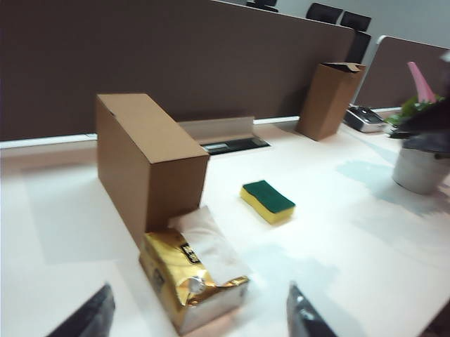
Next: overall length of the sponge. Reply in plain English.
Measured along its longest side, the sponge is about 11.8 cm.
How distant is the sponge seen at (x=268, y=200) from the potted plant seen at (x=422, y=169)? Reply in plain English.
A straight line from the potted plant to the sponge would be 48.9 cm long.
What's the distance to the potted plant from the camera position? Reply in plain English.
The estimated depth of the potted plant from the camera is 86.6 cm.
